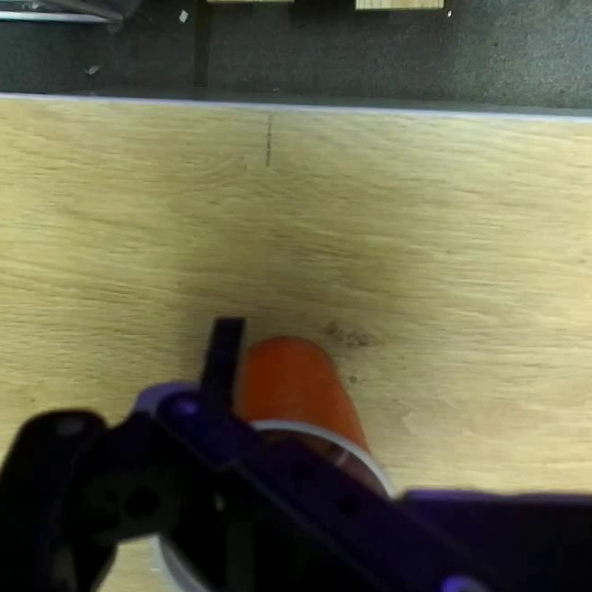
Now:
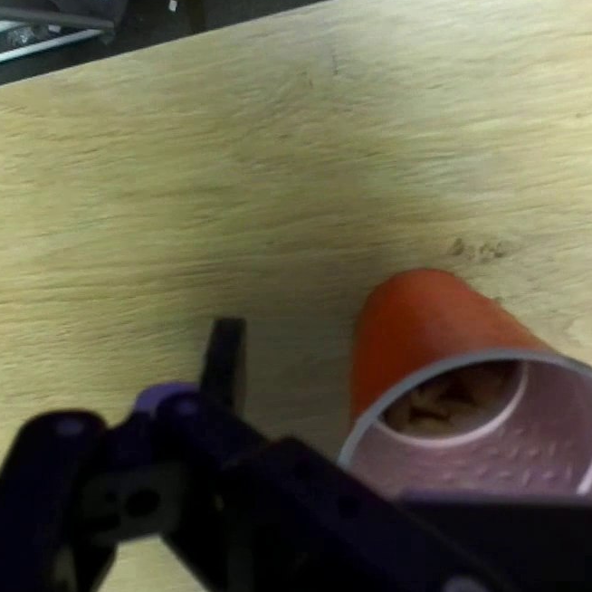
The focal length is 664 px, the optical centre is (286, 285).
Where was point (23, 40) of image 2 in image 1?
[34, 7]
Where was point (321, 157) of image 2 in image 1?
[239, 227]
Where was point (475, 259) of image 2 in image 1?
[343, 342]
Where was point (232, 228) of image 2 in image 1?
[152, 263]
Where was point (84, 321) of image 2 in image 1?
[6, 305]
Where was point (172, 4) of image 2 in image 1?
[183, 15]
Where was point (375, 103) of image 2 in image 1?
[293, 197]
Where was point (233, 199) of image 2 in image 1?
[159, 240]
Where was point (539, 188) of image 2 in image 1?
[405, 299]
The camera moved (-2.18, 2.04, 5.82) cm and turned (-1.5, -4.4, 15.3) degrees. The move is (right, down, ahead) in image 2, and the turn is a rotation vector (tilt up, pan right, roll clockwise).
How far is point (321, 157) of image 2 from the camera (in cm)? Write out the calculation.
Same point in image 1: (239, 227)
Lens distortion: small
Corrected for the turn = (239, 227) rotated by (1.5, 4.4, -15.3) degrees = (273, 218)
Shift in y = 218 − 157 = 61 px
Pixels from centre = 218 − 285 = -67 px
Depth = (focal length × move down − pixels from centre × move ahead) / shift = (664 × 2.04 − (-67) × 5.82) / 61 = (1354.56 − (-389.94)) / 61 = 1744.5 / 61 = 28.6 cm
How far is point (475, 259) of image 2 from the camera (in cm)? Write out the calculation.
Same point in image 1: (343, 342)
Lens distortion: small
Corrected for the turn = (343, 342) rotated by (1.5, 4.4, -15.3) degrees = (405, 301)
Shift in x = 405 − 475 = -70 px
Pixels from centre = 405 − 286 = 119 px
Depth = (focal length × move right − pixels from centre × move ahead) / shift = (664 × (-2.18) − 119 × 5.82) / (-70) = (-1447.52 − 692.58) / (-70) = -2140.1 / (-70) = 30.6 cm
